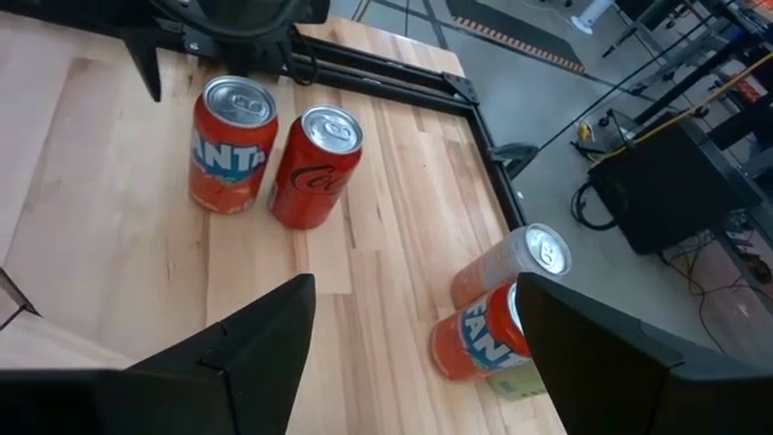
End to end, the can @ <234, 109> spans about 4.9 inches.
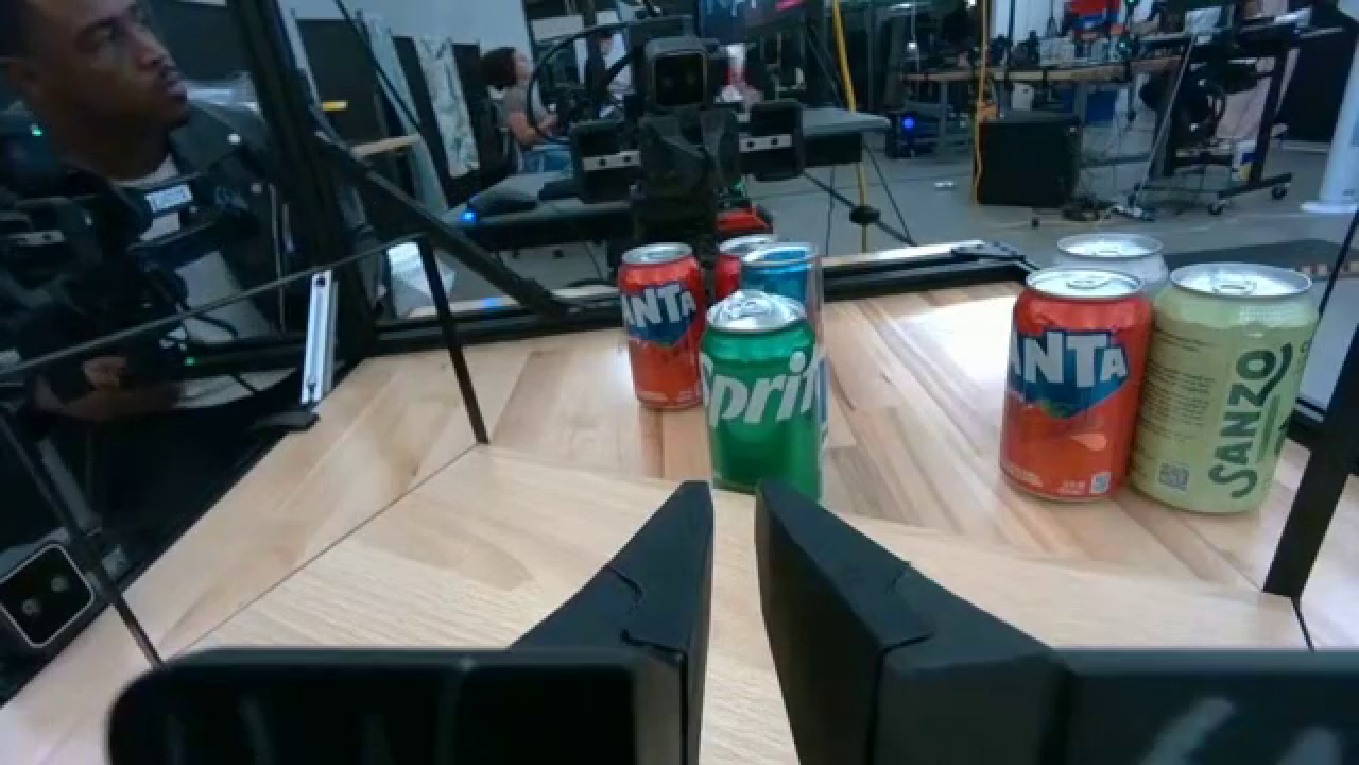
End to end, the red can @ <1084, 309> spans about 4.9 inches.
